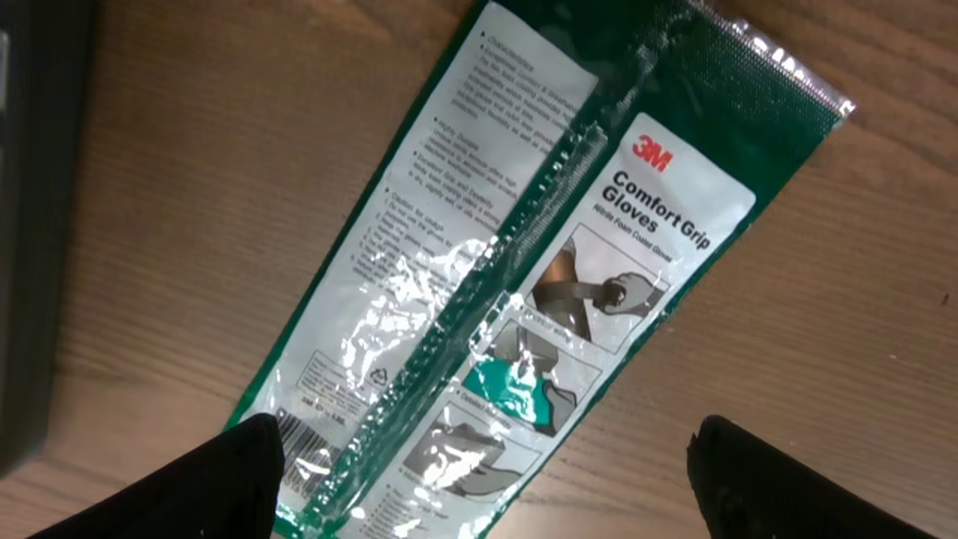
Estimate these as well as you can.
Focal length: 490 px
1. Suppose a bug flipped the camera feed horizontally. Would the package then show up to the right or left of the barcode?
left
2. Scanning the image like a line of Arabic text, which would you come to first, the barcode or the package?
the package
